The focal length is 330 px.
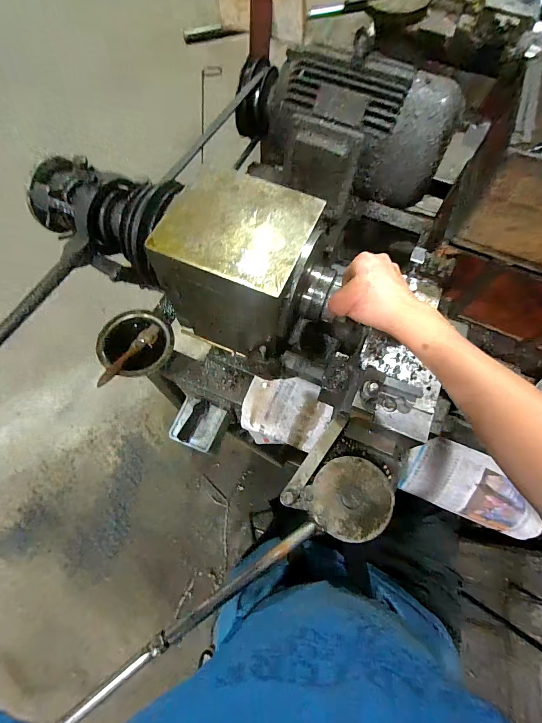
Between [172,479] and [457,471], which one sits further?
[172,479]

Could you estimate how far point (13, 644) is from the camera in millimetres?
1045

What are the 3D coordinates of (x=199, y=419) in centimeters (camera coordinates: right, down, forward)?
(-14.0, 11.7, 65.6)

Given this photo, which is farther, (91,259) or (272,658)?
(91,259)

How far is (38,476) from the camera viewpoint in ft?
4.069

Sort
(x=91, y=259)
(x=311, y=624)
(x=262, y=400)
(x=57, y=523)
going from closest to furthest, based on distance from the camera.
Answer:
(x=311, y=624) → (x=91, y=259) → (x=262, y=400) → (x=57, y=523)

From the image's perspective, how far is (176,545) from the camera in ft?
3.872

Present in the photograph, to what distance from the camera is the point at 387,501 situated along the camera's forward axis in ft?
1.317

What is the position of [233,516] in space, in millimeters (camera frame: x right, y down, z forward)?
(-136, 579, 1206)

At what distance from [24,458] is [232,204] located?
1.341 metres

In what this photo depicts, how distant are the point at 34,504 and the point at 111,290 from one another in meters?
0.930

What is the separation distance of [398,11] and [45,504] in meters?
1.939

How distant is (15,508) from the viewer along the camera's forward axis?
1.187 metres

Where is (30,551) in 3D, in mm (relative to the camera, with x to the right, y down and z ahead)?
(-851, 679, 1162)

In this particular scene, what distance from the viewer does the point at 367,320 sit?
0.344 m

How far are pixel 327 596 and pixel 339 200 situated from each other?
598 millimetres

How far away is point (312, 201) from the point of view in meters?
0.424

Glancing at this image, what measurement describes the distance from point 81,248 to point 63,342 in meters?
1.201

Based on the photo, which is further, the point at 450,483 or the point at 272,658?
the point at 450,483

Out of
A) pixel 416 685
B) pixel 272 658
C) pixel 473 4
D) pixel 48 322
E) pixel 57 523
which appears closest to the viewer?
pixel 416 685

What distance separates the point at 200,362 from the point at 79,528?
0.987 m

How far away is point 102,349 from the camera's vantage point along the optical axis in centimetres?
60.8

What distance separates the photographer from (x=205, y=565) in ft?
3.715
